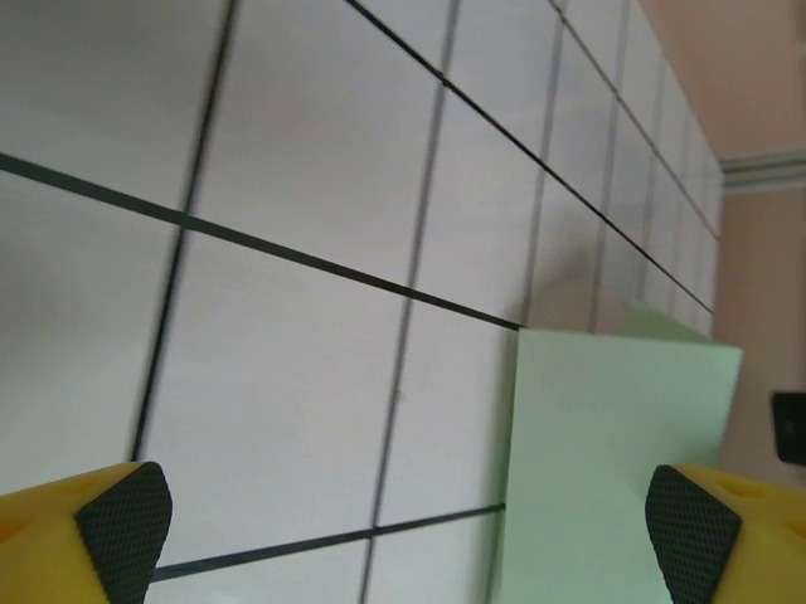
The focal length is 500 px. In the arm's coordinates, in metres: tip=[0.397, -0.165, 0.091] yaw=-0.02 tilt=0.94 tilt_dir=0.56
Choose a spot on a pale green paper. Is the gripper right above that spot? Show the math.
Pale green paper: at (611, 408)
Where the gripper would land: (201, 418)
Offset right in the picture ≈ 0.192 m
Offset up in the picture ≈ -0.020 m
Picture right, in the arm's axes = (cos(yaw), sin(yaw)) = (cos(-0.02), sin(-0.02)) = (1.000, -0.020)
Picture up, in the arm's axes = (-sin(yaw), cos(yaw)) = (0.020, 1.000)
Move = offset right · picture right + offset up · picture up = 0.192 · (1.000, -0.020) + (-0.020) · (0.020, 1.000) = (0.192, -0.024) m
Target = tip + move = (0.397, -0.165) + (0.192, -0.024) = (0.589, -0.189) m
Length of the move = √(0.192² + (-0.024)²) = 0.193 m
Lined up (within 0.02 m)? 0.193 ≥ 0.02, so no
